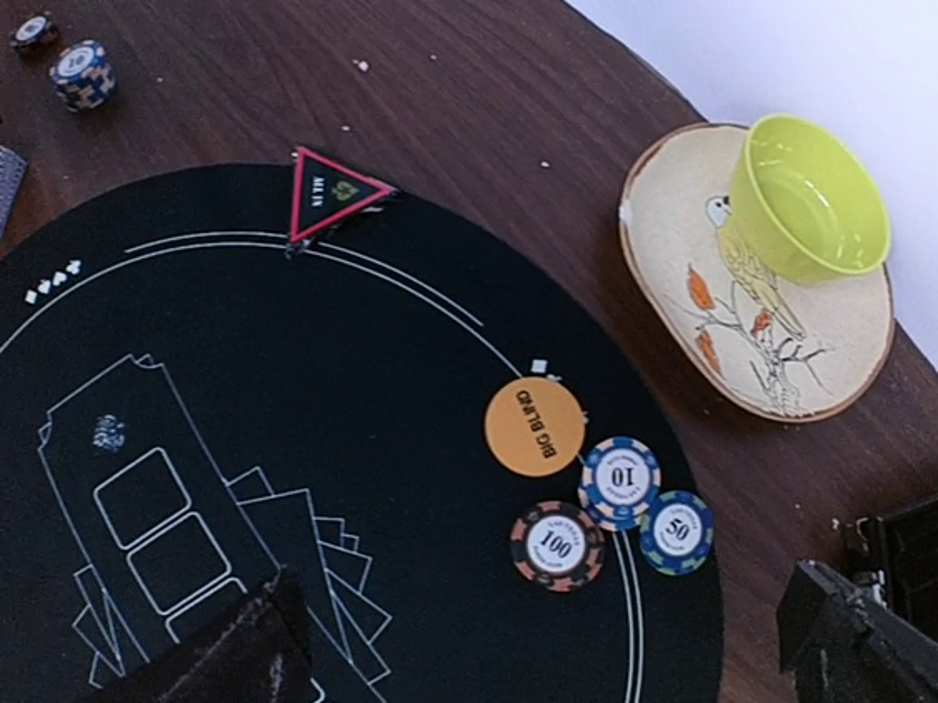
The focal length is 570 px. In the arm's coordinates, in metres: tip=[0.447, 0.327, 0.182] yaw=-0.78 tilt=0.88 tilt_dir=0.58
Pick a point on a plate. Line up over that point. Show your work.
Plate: at (683, 269)
Where the gripper would land: (462, 577)
Gap right in the picture ≈ 0.120 m
Gap up in the picture ≈ 0.165 m
Picture right, in the arm's axes = (cos(yaw), sin(yaw)) = (cos(-0.78), sin(-0.78)) = (0.711, -0.703)
Picture up, in the arm's axes = (-sin(yaw), cos(yaw)) = (0.703, 0.711)
Move = gap right × picture right + gap up × picture up = 0.120 × (0.711, -0.703) + 0.165 × (0.703, 0.711) = (0.201, 0.033) m
New position = tip + move = (0.447, 0.327) + (0.201, 0.033) = (0.648, 0.360) m
Length of the move = √(0.201² + 0.033²) = 0.204 m
Lined up already (within 0.02 m)? 0.204 ≥ 0.02, so no
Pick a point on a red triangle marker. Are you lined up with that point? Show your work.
Red triangle marker: at (332, 192)
Where the gripper would land: (462, 577)
Gap right in the picture ≈ -0.078 m
Gap up in the picture ≈ 0.186 m
Picture right, in the arm's axes = (cos(yaw), sin(yaw)) = (cos(-0.78), sin(-0.78)) = (0.711, -0.703)
Picture up, in the arm's axes = (-sin(yaw), cos(yaw)) = (0.703, 0.711)
Move = gap right × picture right + gap up × picture up = -0.078 × (0.711, -0.703) + 0.186 × (0.703, 0.711) = (0.075, 0.187) m
New position = tip + move = (0.447, 0.327) + (0.075, 0.187) = (0.522, 0.514) m
Length of the move = √(0.075² + 0.187²) = 0.201 m
Lined up (within 0.02 m)? 0.201 ≥ 0.02, so no
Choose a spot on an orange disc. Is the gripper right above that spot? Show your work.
Orange disc: at (535, 427)
Where the gripper would land: (462, 577)
Gap right in the picture ≈ 0.033 m
Gap up in the picture ≈ 0.072 m
Picture right, in the arm's axes = (cos(yaw), sin(yaw)) = (cos(-0.78), sin(-0.78)) = (0.711, -0.703)
Picture up, in the arm's axes = (-sin(yaw), cos(yaw)) = (0.703, 0.711)
Move = gap right × picture right + gap up × picture up = 0.033 × (0.711, -0.703) + 0.072 × (0.703, 0.711) = (0.074, 0.028) m
New position = tip + move = (0.447, 0.327) + (0.074, 0.028) = (0.521, 0.355) m
Length of the move = √(0.074² + 0.028²) = 0.079 m
Lined up (within 0.02 m)? 0.079 ≥ 0.02, so no
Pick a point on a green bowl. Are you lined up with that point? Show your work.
Green bowl: at (808, 199)
Where the gripper would land: (462, 577)
Gap right in the picture ≈ 0.214 m
Gap up in the picture ≈ 0.220 m
Picture right, in the arm's axes = (cos(yaw), sin(yaw)) = (cos(-0.78), sin(-0.78)) = (0.711, -0.703)
Picture up, in the arm's axes = (-sin(yaw), cos(yaw)) = (0.703, 0.711)
Move = gap right × picture right + gap up × picture up = 0.214 × (0.711, -0.703) + 0.220 × (0.703, 0.711) = (0.307, 0.006) m
New position = tip + move = (0.447, 0.327) + (0.307, 0.006) = (0.754, 0.333) m
Length of the move = √(0.307² + 0.006²) = 0.307 m
Lined up (within 0.02 m)? 0.307 ≥ 0.02, so no
